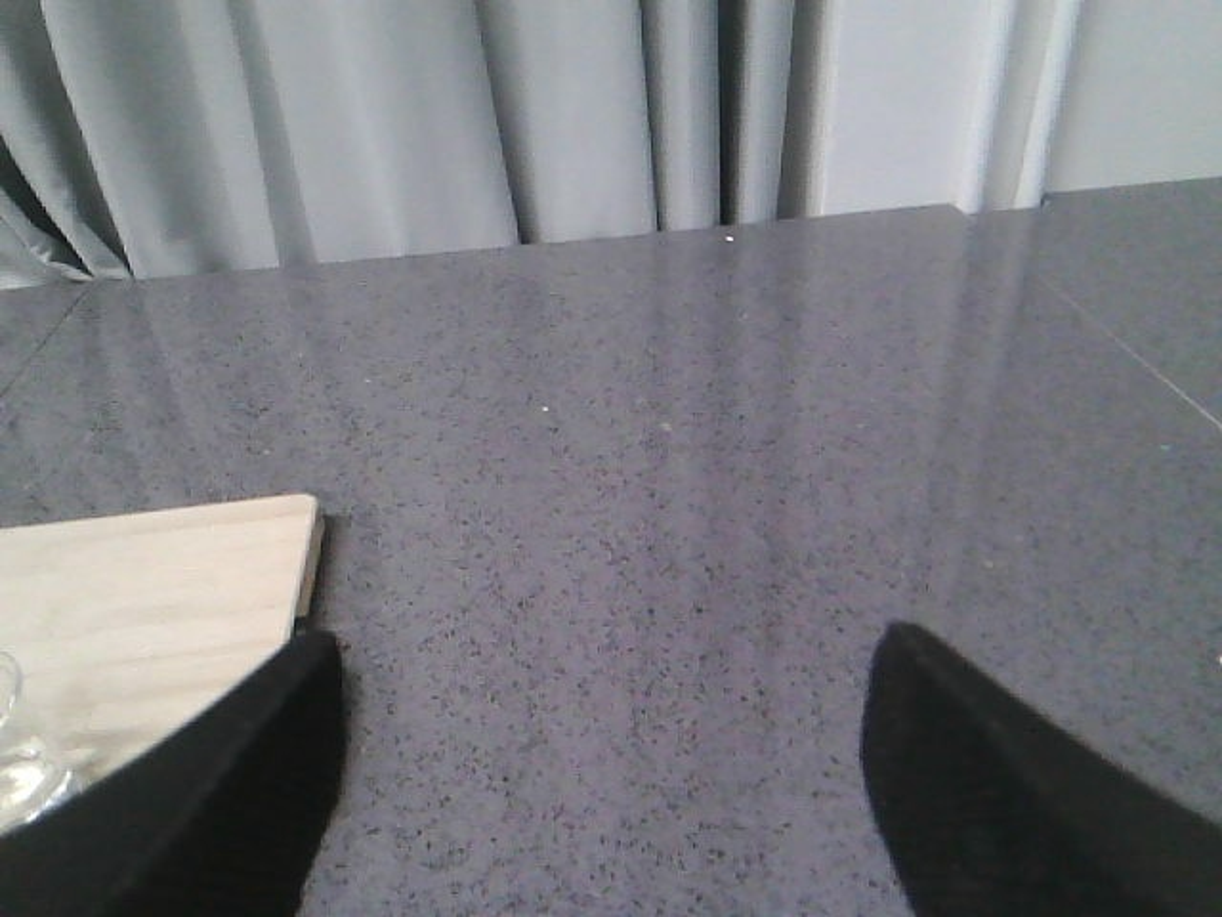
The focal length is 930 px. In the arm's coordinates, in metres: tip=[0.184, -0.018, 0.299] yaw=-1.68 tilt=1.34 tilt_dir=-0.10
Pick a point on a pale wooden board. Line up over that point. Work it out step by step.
Pale wooden board: pixel (138, 616)
Where the gripper would land: below the picture
Offset right in the picture ~ -0.200 m
Offset up in the picture ~ 0.202 m
Picture right, in the arm's axes = (cos(yaw), sin(yaw)) = (cos(-1.68), sin(-1.68)) = (-0.109, -0.994)
Picture up, in the arm's axes = (-sin(yaw), cos(yaw)) = (0.994, -0.109)
Move = offset right * picture right + offset up * picture up = -0.200 * (-0.109, -0.994) + 0.202 * (0.994, -0.109) = (0.223, 0.177) m
Target = tip + move = (0.184, -0.018) + (0.223, 0.177) = (0.407, 0.159) m
Distance to move = sqrt(0.223**2 + 0.177**2) = 0.285 m
Lined up to begin with (within 0.02 m)? 0.285 >= 0.02, so no
